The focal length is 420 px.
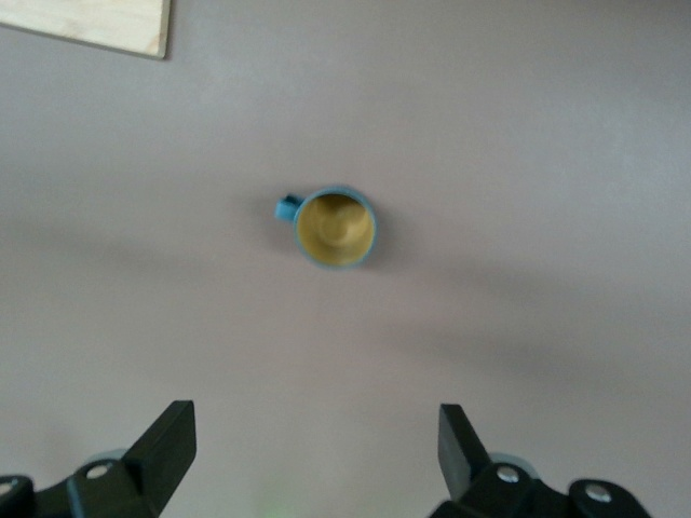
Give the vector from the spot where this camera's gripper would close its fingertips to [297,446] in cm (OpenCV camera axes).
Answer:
(-6.3, 21.0, 44.1)

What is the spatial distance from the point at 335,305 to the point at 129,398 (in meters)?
0.336

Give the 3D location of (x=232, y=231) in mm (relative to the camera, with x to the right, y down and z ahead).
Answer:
(-146, -37, 527)

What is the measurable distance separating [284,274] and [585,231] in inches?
14.79

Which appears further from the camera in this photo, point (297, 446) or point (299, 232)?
point (297, 446)

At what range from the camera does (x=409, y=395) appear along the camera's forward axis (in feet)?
1.882

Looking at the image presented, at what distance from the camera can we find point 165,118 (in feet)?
1.624

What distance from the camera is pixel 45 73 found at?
489 mm

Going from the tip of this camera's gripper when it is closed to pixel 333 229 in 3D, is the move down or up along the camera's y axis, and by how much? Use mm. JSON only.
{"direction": "up", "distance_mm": 98}

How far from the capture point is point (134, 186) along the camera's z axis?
518 mm

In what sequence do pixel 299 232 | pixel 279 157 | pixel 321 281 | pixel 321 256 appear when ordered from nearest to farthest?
pixel 299 232 < pixel 321 256 < pixel 279 157 < pixel 321 281

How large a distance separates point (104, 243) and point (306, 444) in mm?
391

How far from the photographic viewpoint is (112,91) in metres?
0.490

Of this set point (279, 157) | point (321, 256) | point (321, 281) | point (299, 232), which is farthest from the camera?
point (321, 281)

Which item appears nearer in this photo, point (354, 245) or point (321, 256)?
point (321, 256)

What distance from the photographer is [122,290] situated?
556 mm

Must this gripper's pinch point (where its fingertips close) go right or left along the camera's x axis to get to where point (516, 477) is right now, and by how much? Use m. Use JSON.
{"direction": "right", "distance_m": 0.052}

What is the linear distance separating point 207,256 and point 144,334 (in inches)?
5.89

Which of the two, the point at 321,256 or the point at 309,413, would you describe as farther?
the point at 309,413

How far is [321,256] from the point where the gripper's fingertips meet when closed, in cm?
31.3

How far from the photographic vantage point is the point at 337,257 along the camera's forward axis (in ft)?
1.580

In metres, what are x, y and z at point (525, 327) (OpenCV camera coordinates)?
(0.229, 0.087, 0.539)

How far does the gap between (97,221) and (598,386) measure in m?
0.694

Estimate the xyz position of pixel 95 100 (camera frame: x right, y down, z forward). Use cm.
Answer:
(-30.2, -19.1, 49.4)

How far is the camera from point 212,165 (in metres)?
0.507

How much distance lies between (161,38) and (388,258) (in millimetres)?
363

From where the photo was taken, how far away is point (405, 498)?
0.619m
